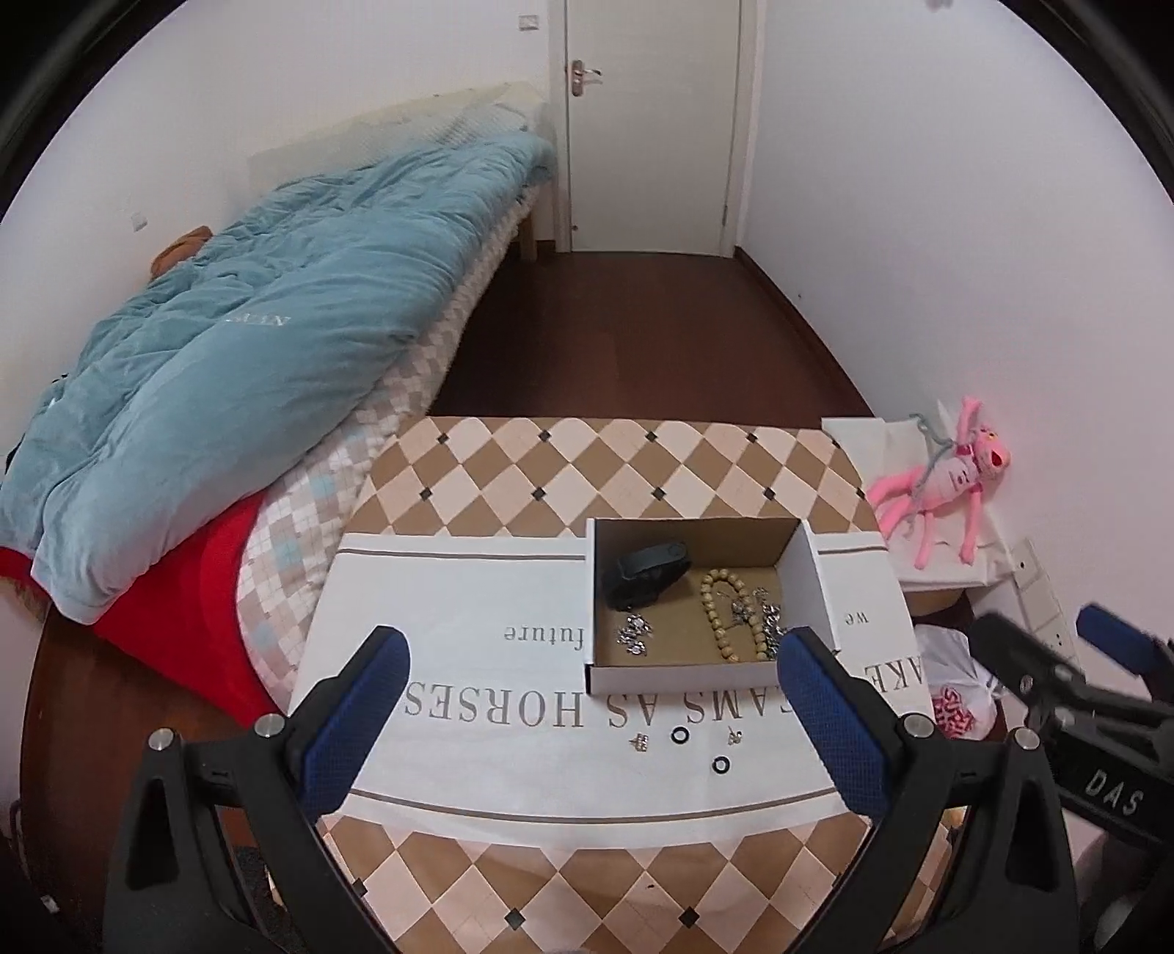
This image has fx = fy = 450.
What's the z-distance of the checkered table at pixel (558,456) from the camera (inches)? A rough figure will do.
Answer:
19 in.
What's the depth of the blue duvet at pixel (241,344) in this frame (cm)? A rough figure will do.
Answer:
36 cm.
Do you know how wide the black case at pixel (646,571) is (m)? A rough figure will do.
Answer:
0.07 m.
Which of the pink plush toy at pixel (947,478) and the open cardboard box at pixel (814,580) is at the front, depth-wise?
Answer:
The open cardboard box.
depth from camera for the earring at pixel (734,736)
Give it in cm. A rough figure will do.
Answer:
30 cm.
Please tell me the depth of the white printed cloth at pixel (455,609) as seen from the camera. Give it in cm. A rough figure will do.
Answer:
37 cm.
